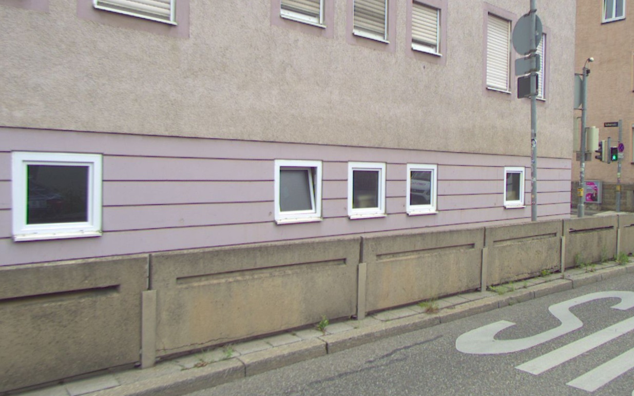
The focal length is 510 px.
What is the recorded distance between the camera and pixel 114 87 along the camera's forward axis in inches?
207

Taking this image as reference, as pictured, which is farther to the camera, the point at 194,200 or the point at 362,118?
the point at 362,118

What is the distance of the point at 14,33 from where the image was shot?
4686 millimetres

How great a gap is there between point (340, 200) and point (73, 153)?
3.47 meters

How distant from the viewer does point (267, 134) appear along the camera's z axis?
642 centimetres

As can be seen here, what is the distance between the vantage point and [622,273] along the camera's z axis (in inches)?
322

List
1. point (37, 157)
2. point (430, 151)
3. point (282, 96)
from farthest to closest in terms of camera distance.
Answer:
point (430, 151) → point (282, 96) → point (37, 157)

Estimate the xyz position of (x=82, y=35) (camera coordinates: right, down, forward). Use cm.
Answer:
(-229, -154, 504)

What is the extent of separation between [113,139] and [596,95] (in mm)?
22776

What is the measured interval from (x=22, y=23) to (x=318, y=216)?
13.0ft

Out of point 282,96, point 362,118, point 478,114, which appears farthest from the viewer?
point 478,114

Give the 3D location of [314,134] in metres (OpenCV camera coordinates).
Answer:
(-0.03, -0.83, 6.85)

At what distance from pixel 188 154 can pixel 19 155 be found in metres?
1.64

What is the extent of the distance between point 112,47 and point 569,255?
6954 millimetres

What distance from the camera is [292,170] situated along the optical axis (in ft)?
22.7

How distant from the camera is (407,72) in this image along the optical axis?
789 cm

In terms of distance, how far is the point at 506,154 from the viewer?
976 cm

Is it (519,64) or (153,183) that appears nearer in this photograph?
(153,183)

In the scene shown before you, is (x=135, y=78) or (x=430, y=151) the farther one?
(x=430, y=151)

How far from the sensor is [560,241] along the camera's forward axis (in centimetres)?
759

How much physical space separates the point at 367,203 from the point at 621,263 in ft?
15.0

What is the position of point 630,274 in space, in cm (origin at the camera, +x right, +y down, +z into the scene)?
(512, 120, 815)

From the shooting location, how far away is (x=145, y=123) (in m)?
5.47
